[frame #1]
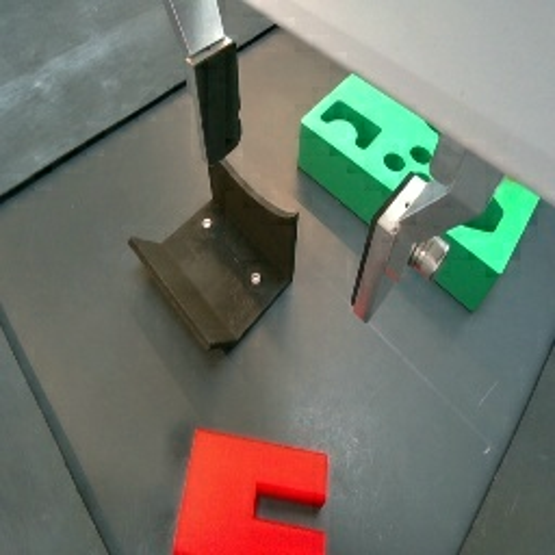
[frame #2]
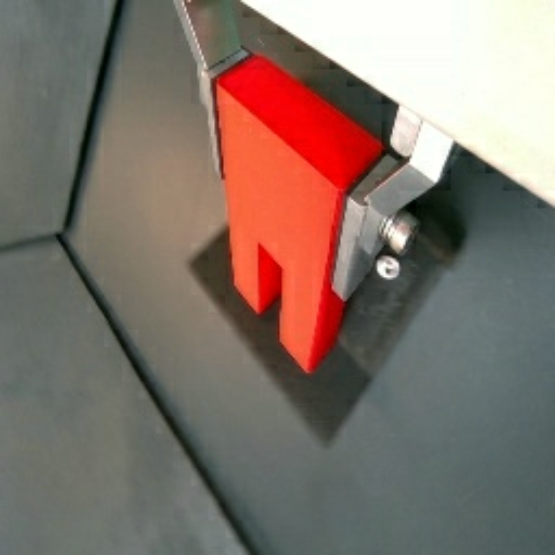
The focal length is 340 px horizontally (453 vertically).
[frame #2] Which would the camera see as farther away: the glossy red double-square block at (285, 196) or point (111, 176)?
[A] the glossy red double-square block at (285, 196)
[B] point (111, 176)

B

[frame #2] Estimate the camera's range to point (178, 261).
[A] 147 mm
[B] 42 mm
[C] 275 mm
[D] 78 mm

C

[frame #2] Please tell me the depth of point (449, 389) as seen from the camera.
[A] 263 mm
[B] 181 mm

B

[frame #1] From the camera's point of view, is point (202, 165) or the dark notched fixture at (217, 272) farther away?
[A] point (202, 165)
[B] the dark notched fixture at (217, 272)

A

